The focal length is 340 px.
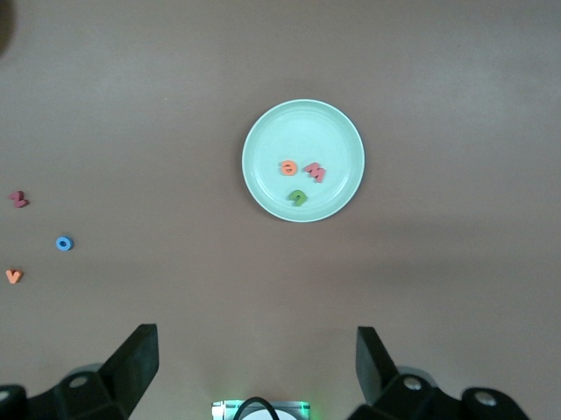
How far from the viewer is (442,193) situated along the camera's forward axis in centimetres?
59.2

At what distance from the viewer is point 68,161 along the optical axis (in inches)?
22.29

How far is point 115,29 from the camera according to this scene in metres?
0.524

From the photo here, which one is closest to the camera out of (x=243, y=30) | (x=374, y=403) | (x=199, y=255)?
(x=374, y=403)

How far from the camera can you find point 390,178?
58.5 centimetres

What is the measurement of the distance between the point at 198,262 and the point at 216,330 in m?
0.141

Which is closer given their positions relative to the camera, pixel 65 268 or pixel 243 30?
pixel 243 30

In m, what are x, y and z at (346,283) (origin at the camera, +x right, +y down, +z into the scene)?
(0.118, 0.134, 0.624)

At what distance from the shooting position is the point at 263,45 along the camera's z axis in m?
0.534

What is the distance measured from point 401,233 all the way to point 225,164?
33.1 centimetres

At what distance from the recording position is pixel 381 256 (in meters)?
0.614

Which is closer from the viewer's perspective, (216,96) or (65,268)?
(216,96)

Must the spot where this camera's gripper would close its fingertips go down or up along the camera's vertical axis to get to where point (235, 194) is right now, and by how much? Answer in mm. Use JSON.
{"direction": "up", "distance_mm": 89}

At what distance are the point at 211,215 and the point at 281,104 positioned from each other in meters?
0.223

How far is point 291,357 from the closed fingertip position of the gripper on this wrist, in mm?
543

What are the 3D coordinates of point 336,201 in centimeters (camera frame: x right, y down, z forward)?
(9.0, -1.6, 57.5)

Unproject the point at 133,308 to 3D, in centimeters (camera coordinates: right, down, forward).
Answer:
(-27.8, 18.2, 63.0)

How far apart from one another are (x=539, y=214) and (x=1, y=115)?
937mm

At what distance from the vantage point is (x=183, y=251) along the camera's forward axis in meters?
0.606

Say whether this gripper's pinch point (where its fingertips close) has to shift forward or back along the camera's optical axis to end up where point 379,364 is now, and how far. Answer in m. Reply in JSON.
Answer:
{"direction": "back", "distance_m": 0.047}

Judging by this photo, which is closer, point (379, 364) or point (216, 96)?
point (379, 364)

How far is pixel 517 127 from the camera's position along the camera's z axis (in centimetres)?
57.1

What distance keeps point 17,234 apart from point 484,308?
864mm

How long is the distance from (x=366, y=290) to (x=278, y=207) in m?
0.230

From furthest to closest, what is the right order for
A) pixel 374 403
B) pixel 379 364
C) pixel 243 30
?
pixel 243 30, pixel 379 364, pixel 374 403

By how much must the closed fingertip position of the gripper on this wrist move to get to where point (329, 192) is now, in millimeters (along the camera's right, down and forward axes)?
(90, -91, 417)

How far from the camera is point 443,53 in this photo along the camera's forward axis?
544 mm
